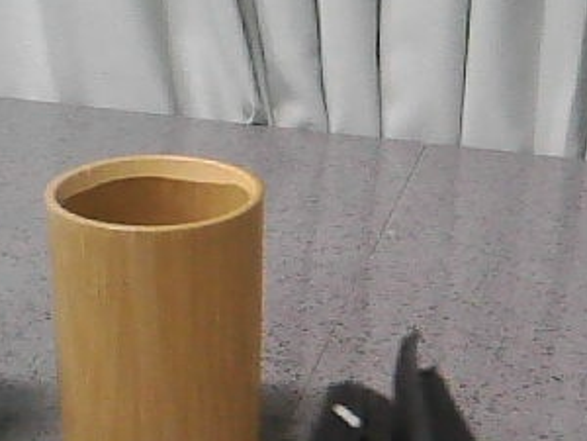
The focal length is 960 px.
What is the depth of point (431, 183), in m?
0.755
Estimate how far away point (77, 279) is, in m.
0.350
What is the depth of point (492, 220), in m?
0.690
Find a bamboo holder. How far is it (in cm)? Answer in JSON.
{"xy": [155, 236], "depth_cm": 33.8}
